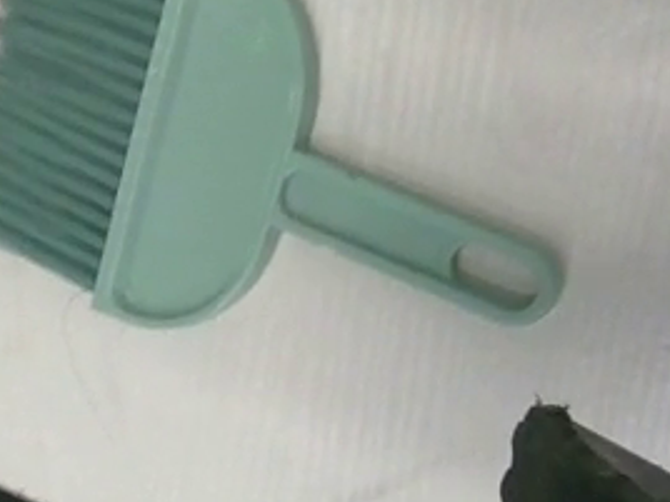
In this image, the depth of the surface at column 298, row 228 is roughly 12.1 in.
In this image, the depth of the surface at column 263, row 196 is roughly 12.4 in.
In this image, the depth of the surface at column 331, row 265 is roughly 12.1 in.
